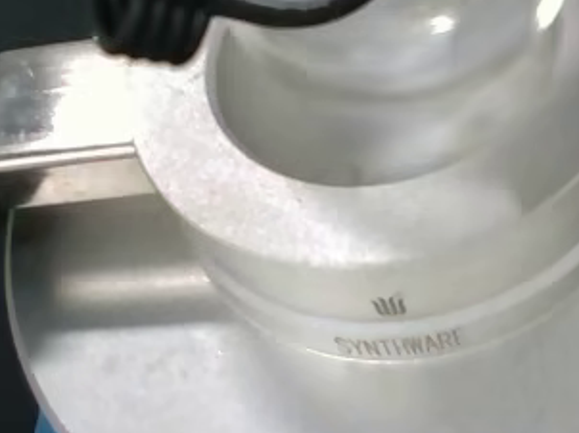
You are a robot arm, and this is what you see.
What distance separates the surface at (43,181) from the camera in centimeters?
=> Around 18.9 cm
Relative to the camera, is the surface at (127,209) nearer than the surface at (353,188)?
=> No
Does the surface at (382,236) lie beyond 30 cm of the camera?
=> No
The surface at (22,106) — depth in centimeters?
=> Around 19.1 cm
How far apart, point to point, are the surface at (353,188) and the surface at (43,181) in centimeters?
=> Around 5.6 cm
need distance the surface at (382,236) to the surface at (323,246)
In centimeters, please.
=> Around 0.8 cm
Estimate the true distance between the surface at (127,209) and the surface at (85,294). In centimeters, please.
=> Around 1.7 cm
